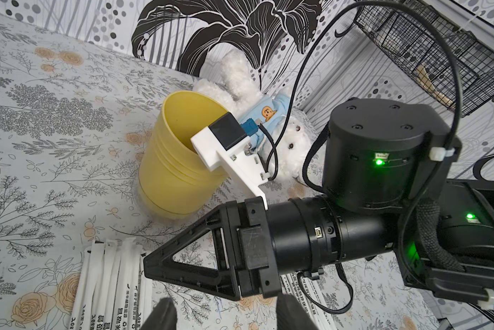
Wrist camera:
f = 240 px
how far till the fingertips are even with the yellow cup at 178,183
Report lengths in millimeters.
around 184 mm
How far does the yellow cup sit to either side of the jaws? Report lengths in millimeters.
left: 54 mm
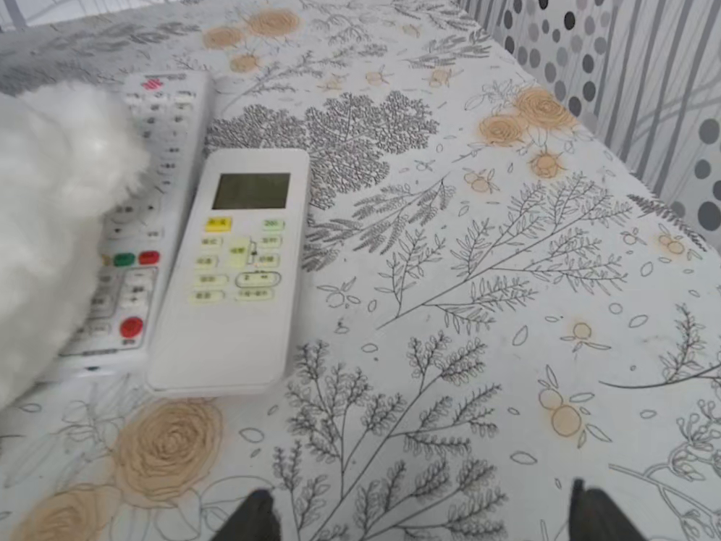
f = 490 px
how far till the fingertips are even with the white remote at 222,342
Report lengths in millimeters.
around 95 mm
How far does the white remote at 222,342 sit to either side of the jaws? Report lengths in millimeters.
left: 83 mm
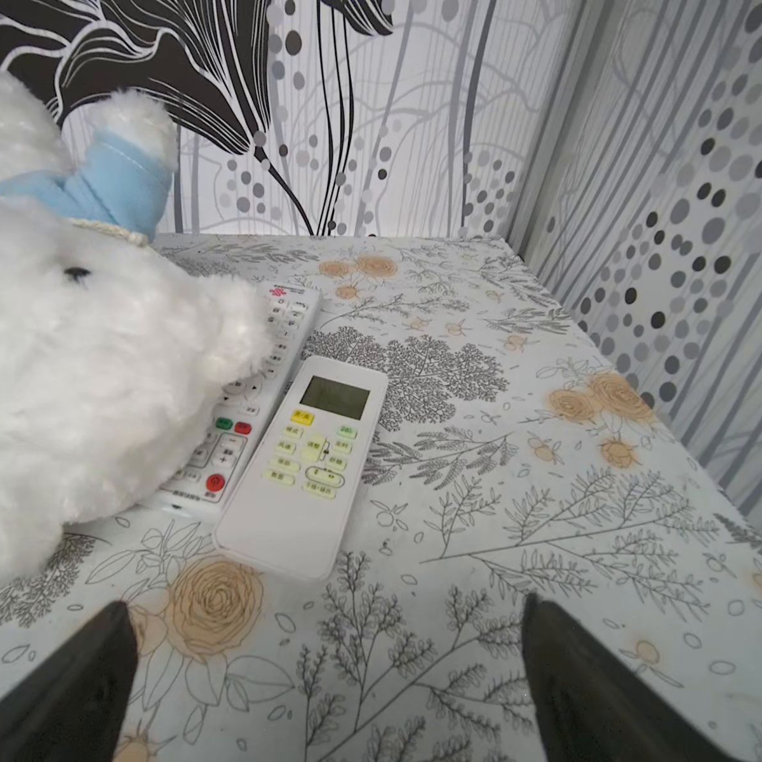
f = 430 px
how far till the fingertips are even with the white remote at 280,530
Report lengths in millimeters.
around 76 mm
How far does the white remote at 280,530 sit to either side of the jaws? Report lengths in millimeters.
left: 23 mm
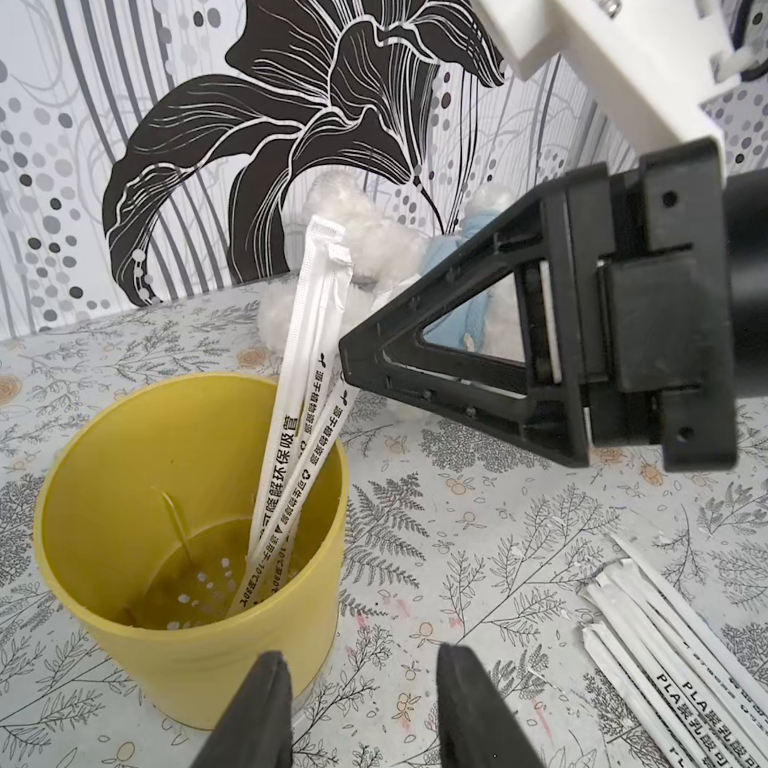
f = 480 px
how far till the fingertips are even with the yellow cup
Report lengths in millimeters.
around 141 mm
How far does the yellow cup sit to either side of the jaws? Report lengths in millimeters.
left: 90 mm
